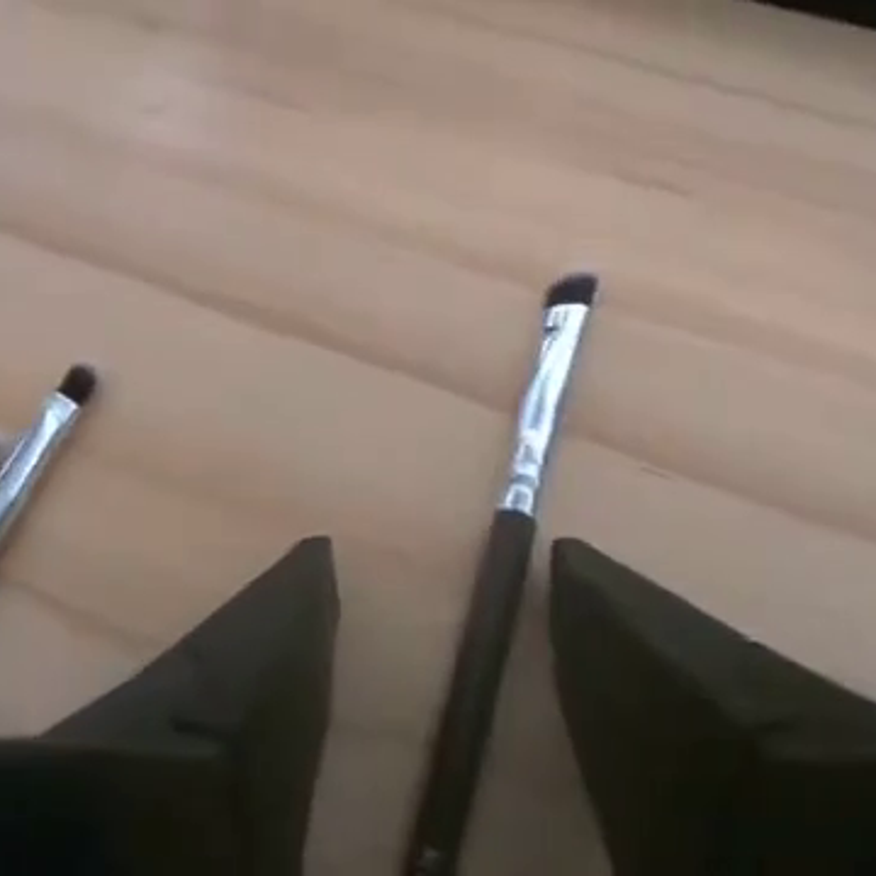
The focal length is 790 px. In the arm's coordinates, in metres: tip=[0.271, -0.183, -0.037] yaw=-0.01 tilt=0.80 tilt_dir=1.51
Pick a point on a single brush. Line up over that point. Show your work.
Single brush: pixel (524, 463)
Spot straight below the gripper: (446, 577)
Error right in the image ≈ 0.008 m
Error up in the image ≈ 0.010 m
Image right, in the arm's axes = (cos(yaw), sin(yaw)) = (cos(-0.01), sin(-0.01)) = (1.000, -0.010)
Image up, in the arm's axes = (-sin(yaw), cos(yaw)) = (0.010, 1.000)
Move = error right · image right + error up · image up = 0.008 · (1.000, -0.010) + 0.010 · (0.010, 1.000) = (0.008, 0.010) m
Goal = tip + move = (0.271, -0.183) + (0.008, 0.010) = (0.279, -0.173) m
Distance to move = √(0.008² + 0.010²) = 0.013 m
Lined up before the move (within 0.02 m)? 0.013 < 0.02, so yes
